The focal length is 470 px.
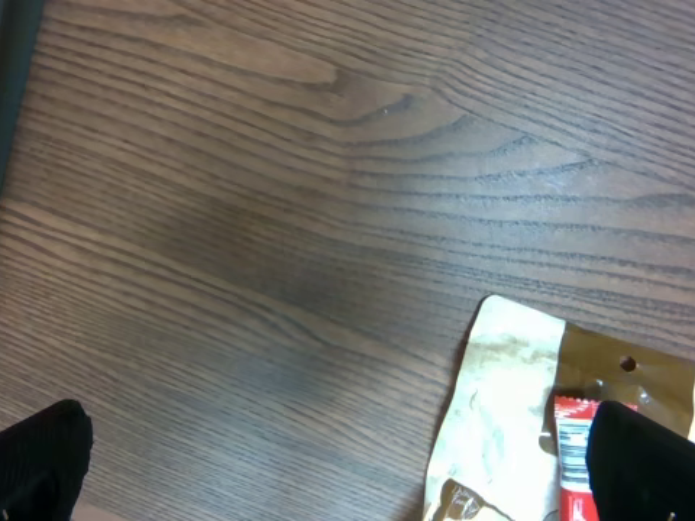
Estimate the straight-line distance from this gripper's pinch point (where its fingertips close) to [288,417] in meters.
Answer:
0.176

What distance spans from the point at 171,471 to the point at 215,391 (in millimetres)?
58

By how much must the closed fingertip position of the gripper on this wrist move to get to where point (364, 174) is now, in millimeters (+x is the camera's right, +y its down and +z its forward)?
(12, -78, 145)

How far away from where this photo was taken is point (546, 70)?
0.750 feet

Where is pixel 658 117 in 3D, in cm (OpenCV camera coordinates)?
(14.9, -6.9, 22.9)

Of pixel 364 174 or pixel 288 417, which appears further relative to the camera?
pixel 288 417

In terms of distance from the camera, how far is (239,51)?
0.773 ft

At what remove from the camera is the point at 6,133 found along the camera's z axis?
244 mm

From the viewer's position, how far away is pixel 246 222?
24.7 centimetres

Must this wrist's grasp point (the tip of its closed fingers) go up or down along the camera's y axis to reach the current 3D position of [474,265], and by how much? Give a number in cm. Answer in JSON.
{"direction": "up", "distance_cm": 3.1}

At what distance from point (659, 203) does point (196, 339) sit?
0.249m

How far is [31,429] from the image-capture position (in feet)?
0.250

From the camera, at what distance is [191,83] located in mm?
239

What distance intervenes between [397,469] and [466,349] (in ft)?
0.258

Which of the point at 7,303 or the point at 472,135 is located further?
the point at 7,303

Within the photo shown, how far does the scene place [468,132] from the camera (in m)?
0.234

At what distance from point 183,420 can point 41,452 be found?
200 mm

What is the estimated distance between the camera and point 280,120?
23.9 cm

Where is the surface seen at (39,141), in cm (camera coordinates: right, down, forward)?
(-16.7, -6.5, 24.7)

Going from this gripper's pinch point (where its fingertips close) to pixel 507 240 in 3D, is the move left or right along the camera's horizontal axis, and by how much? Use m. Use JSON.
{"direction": "right", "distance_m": 0.085}

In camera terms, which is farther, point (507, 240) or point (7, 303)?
point (7, 303)

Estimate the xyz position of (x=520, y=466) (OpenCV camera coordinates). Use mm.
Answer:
(91, 109, 250)

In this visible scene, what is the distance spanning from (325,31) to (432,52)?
54 mm

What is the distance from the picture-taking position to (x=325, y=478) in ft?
0.866
